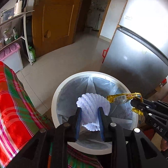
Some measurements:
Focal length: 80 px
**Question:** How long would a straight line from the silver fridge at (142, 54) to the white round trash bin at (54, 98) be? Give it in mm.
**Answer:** 533mm

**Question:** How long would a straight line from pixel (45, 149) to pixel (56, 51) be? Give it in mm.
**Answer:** 1353mm

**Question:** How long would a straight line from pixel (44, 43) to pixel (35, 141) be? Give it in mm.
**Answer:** 1233mm

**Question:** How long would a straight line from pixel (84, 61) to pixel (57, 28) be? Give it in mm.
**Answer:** 685mm

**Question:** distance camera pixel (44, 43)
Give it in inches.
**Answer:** 37.4in

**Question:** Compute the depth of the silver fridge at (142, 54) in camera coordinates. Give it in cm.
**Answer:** 38.3cm

